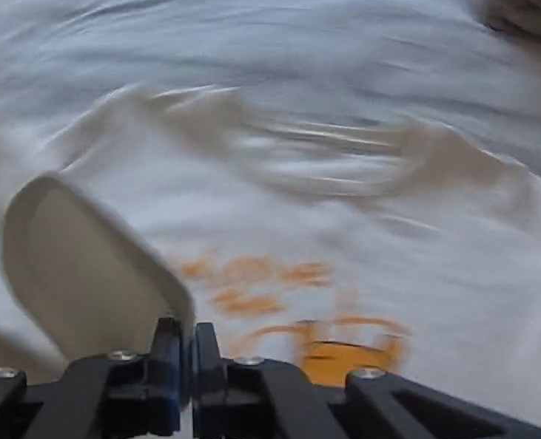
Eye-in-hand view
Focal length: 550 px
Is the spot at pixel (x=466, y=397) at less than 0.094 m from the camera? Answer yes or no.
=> no
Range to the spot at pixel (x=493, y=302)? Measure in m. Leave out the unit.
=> 0.261
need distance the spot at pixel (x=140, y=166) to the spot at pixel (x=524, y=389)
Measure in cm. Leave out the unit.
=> 24.8
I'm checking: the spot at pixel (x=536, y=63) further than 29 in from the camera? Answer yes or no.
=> no
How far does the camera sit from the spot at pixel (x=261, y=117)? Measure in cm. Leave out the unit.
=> 38.3
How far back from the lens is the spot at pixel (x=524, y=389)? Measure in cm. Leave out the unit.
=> 21.7
